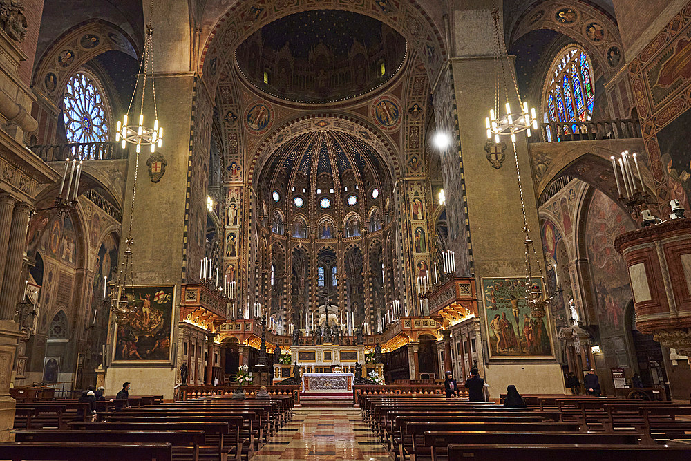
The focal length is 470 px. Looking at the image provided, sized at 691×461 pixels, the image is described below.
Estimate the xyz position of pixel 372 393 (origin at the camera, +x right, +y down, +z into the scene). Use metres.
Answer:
(0.90, 5.38, 15.37)

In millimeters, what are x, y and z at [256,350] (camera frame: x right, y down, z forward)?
(-5233, 7031, 27234)

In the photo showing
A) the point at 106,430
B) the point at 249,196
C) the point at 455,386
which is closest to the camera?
the point at 106,430

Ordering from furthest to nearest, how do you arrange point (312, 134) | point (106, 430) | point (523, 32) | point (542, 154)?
point (312, 134) > point (523, 32) > point (542, 154) > point (106, 430)

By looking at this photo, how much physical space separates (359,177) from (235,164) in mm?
11566

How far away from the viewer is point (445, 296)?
13984 millimetres

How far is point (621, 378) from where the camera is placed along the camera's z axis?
1512 cm

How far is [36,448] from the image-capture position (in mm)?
3061

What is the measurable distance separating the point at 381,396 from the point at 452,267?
464 centimetres

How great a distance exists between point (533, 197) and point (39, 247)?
19336 millimetres

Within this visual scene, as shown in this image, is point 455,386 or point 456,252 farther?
point 456,252

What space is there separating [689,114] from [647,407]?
9142 mm

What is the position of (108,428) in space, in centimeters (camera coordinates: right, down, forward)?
(-235, 196, 461)

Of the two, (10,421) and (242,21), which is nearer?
(10,421)

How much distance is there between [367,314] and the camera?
32.2 m

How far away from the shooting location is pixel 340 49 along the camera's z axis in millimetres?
27969

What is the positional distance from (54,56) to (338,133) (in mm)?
17589

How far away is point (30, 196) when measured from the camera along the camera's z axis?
270 inches

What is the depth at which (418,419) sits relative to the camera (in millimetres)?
5098

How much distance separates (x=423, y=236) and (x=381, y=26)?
12.2m

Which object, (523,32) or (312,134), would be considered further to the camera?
(312,134)

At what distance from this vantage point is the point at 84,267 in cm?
2231

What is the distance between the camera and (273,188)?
33.2m
